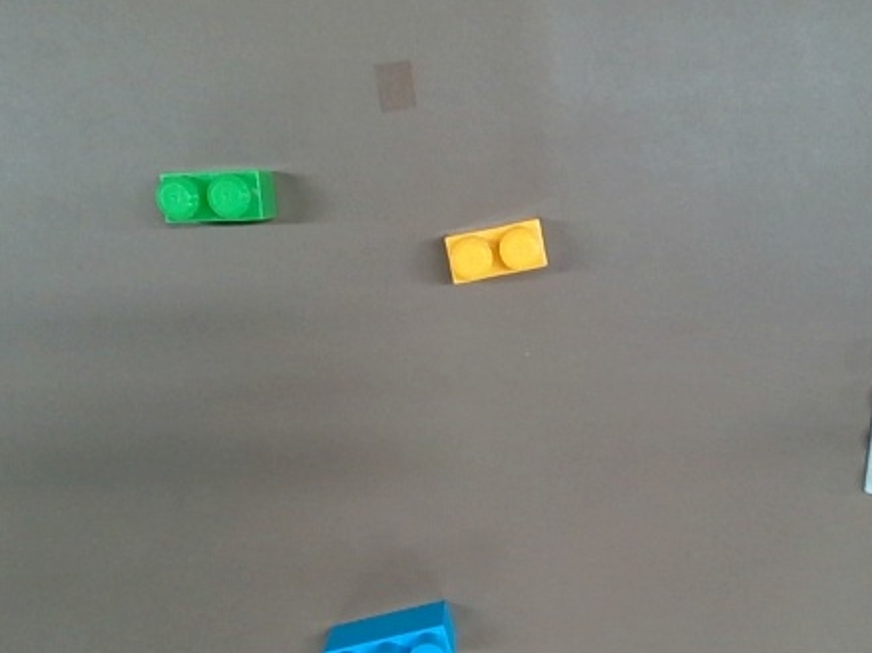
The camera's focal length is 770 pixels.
> How broad is the yellow block at (x=504, y=249)?
1.3 in.
> Would you mind estimating how wide the green brick at (x=229, y=194) is?
1.2 in.
> What's the distance to the yellow block at (x=504, y=249) from the camera position?
19.2 in.
> What's the distance from my viewpoint to the green brick at (x=229, y=194)?
18.5 in.
